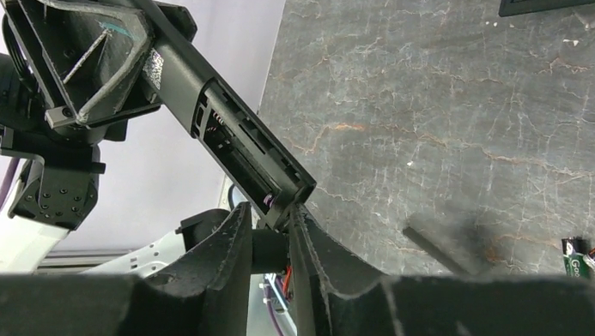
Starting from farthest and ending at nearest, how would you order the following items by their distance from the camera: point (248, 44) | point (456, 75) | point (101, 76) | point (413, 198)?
point (248, 44) > point (413, 198) > point (456, 75) > point (101, 76)

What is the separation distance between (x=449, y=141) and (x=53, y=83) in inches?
11.56

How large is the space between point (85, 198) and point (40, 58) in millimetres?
151

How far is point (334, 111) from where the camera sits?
1.531 feet

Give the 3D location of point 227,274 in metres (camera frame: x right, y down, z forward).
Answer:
(-0.015, 0.022, 0.077)

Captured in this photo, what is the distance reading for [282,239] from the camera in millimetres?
516

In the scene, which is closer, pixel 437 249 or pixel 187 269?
pixel 187 269

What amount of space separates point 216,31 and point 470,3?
46.0cm

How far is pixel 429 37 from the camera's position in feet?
1.129

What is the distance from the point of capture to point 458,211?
0.308 meters

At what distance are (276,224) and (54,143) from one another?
0.820 ft

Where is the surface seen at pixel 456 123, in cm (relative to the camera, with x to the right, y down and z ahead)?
(13.1, -3.7, 31.5)

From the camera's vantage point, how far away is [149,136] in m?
0.688

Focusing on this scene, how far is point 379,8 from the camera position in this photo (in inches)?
15.94

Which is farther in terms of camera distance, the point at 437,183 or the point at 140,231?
the point at 140,231

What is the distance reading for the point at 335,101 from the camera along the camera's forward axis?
46.5 cm

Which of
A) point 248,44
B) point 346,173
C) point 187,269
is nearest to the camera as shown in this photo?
point 187,269

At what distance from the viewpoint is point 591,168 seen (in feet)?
0.761

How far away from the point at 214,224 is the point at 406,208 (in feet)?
0.782

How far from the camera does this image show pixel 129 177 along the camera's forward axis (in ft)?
2.316

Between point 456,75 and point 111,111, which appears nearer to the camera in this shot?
point 111,111

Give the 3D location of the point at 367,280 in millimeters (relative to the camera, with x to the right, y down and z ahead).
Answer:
(13, 22, 72)

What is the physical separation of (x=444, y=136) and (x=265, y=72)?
1.565ft
